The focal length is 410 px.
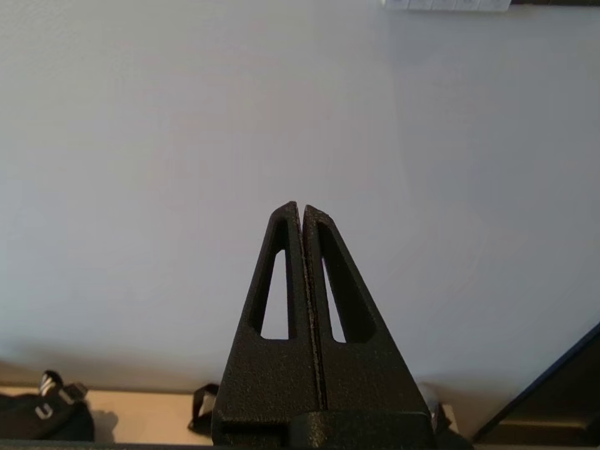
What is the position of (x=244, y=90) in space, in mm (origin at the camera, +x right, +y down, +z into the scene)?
(-49, -116, 350)

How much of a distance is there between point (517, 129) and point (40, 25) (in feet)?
1.355

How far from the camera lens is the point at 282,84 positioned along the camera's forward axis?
34.8 cm

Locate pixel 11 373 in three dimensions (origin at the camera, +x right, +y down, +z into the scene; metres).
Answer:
(-0.538, 0.277, 0.705)

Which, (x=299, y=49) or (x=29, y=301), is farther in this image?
(x=29, y=301)

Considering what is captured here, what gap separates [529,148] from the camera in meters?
0.397

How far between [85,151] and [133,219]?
0.095 metres

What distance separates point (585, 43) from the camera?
329 millimetres

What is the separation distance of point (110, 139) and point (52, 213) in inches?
5.32

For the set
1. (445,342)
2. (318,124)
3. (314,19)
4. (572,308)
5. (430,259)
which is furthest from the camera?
(445,342)

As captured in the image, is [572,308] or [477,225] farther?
[572,308]

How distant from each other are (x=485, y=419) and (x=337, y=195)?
0.722 m

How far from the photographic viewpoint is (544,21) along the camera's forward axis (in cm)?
31.7

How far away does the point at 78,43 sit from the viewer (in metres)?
0.313

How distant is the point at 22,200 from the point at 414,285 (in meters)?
0.483

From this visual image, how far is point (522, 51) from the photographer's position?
1.091 ft

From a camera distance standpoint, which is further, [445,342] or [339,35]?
[445,342]

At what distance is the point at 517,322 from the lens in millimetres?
612

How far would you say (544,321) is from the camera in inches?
24.11

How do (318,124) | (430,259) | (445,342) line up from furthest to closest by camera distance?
1. (445,342)
2. (430,259)
3. (318,124)

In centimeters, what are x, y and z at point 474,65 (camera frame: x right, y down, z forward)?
(14.0, -12.9, 34.0)

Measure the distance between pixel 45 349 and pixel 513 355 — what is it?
2.546ft

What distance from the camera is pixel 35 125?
0.361m
